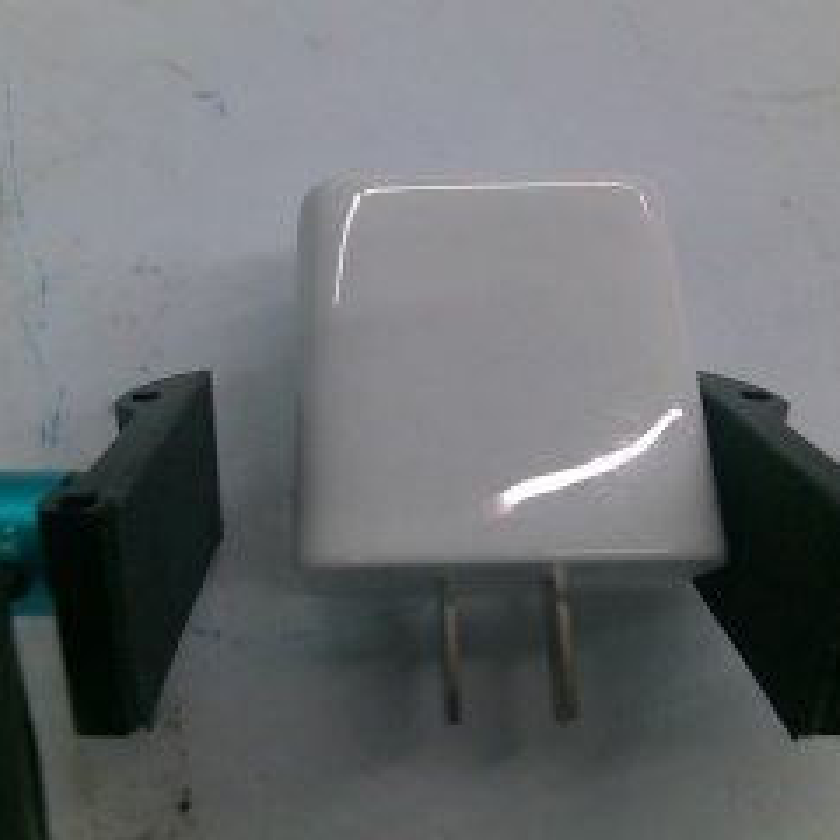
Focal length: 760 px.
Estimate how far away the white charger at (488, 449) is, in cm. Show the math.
True span: about 4.3 cm
Opposite edges: (299, 449), (708, 449)
Span in pixels = 708 - 299 = 409 px
Depth = focal length * true span / span in pixels = 760 * 4.3 / 409 = 8.0 cm
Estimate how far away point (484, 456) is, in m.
0.078
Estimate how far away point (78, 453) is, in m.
0.109
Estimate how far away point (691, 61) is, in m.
0.135
